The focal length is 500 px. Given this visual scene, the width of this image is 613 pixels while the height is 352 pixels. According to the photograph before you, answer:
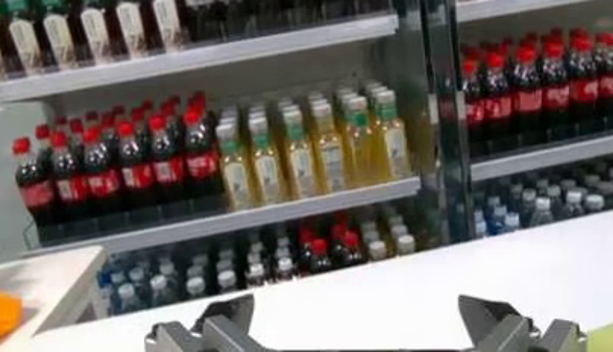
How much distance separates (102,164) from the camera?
1073mm

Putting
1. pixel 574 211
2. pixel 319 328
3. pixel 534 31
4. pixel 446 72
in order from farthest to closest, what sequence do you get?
pixel 534 31 → pixel 574 211 → pixel 446 72 → pixel 319 328

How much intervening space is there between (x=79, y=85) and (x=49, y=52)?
10.3cm

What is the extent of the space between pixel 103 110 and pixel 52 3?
394 millimetres

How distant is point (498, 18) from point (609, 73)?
354 mm

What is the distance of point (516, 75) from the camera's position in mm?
1115

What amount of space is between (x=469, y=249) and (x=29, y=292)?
2.030ft

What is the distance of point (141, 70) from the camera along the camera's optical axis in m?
1.03

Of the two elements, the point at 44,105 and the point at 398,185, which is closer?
the point at 398,185

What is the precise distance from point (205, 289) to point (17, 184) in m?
0.46

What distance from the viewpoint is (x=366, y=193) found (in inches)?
43.39

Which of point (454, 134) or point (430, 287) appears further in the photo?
point (454, 134)

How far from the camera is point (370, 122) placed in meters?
1.14

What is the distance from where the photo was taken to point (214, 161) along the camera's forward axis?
109.4 centimetres

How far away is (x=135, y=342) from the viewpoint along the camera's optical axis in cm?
54.3

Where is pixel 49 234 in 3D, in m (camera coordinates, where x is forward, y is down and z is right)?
(1.106, 0.127, -0.560)

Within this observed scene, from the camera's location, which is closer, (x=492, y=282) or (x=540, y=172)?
(x=492, y=282)

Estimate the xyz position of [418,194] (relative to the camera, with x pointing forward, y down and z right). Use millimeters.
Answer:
(1150, 44, 261)

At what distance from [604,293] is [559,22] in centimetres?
116.3

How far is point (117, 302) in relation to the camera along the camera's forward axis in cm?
117.5

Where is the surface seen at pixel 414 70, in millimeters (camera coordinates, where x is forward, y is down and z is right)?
(1027, -219, 227)

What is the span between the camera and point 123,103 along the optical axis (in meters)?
1.37

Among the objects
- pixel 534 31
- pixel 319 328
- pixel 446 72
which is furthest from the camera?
pixel 534 31
